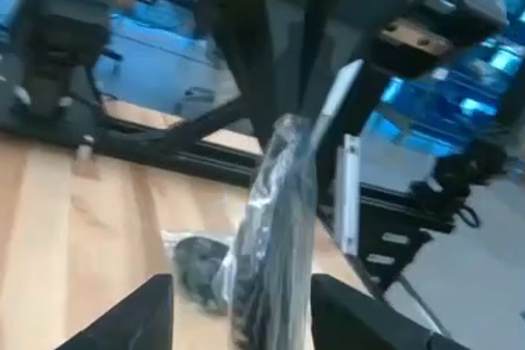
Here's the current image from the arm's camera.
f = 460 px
gripper tip distance to the wrapped black disc at (203, 269): 11.2 inches.
